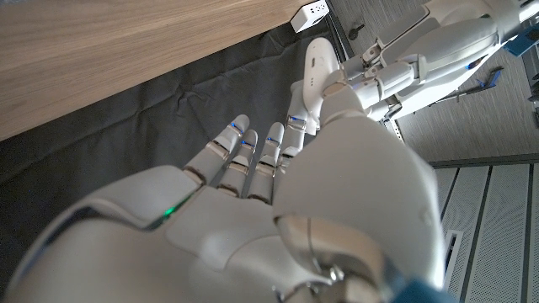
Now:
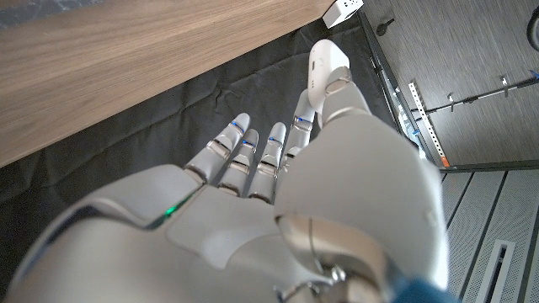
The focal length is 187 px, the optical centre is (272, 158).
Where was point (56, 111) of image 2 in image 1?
out of view
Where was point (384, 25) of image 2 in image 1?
[355, 30]
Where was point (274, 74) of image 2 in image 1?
[242, 76]
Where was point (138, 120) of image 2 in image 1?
[87, 124]
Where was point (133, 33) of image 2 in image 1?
[66, 34]
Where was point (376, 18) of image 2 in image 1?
[348, 23]
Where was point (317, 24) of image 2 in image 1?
[285, 28]
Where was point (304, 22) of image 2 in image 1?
[271, 25]
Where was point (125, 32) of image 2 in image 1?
[55, 33]
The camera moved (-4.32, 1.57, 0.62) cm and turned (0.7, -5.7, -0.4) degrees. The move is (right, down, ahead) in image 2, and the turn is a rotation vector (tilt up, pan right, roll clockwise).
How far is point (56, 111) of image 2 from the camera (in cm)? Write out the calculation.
In image 1: out of view, so can't triangulate
Depth: about 29.0 cm
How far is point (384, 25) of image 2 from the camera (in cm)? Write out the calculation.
In image 1: (355, 30)
Lens distortion: small, but non-square pixels can throw off triangulation
Depth: about 165.7 cm
